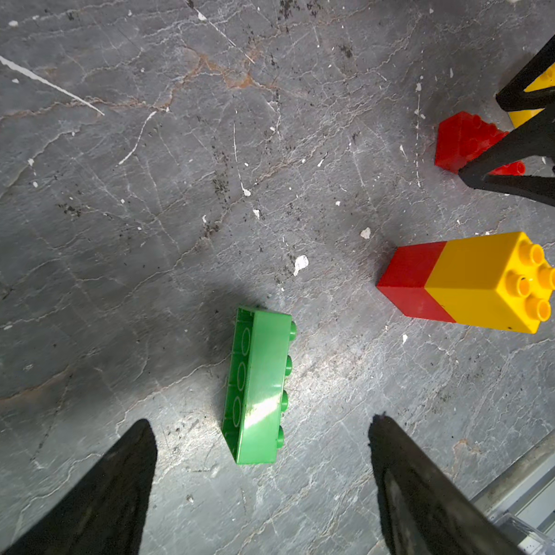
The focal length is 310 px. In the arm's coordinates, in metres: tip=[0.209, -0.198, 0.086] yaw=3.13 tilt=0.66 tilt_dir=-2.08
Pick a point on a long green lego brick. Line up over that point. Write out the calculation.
Long green lego brick: pixel (257, 399)
Going straight down, the gripper lands at: (215, 380)
Offset right in the picture ≈ 0.013 m
Offset up in the picture ≈ -0.002 m
Picture right, in the arm's axes = (cos(yaw), sin(yaw)) = (cos(3.13), sin(3.13)) = (-1.000, 0.012)
Picture up, in the arm's axes = (-sin(yaw), cos(yaw)) = (-0.012, -1.000)
Move = offset right * picture right + offset up * picture up = 0.013 * (-1.000, 0.012) + (-0.002) * (-0.012, -1.000) = (-0.013, 0.002) m
Goal = tip + move = (0.209, -0.198) + (-0.013, 0.002) = (0.196, -0.196) m
Distance to move = sqrt((-0.013)^2 + 0.002^2) = 0.013 m
Already lined up (within 0.02 m)? 0.013 < 0.02, so yes
